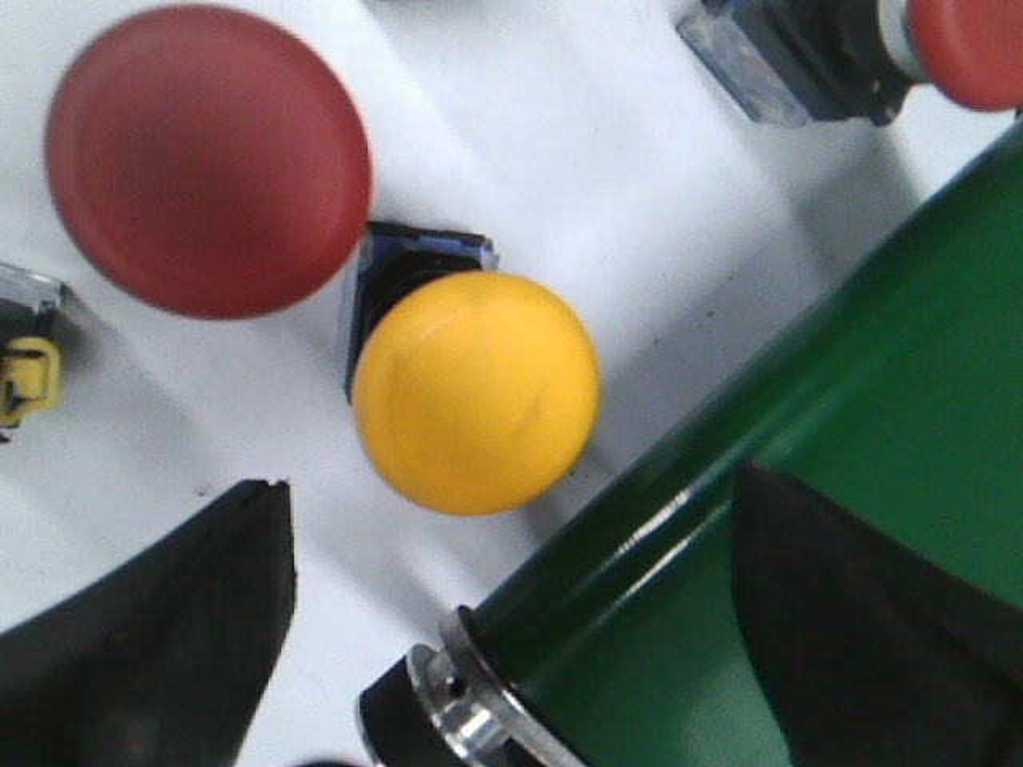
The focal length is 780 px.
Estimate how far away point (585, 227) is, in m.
0.19
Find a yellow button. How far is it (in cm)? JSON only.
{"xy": [477, 384], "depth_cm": 11.5}
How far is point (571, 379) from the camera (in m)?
0.12
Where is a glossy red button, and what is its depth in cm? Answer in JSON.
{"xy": [208, 155], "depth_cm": 9.5}
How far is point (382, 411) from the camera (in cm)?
11.2
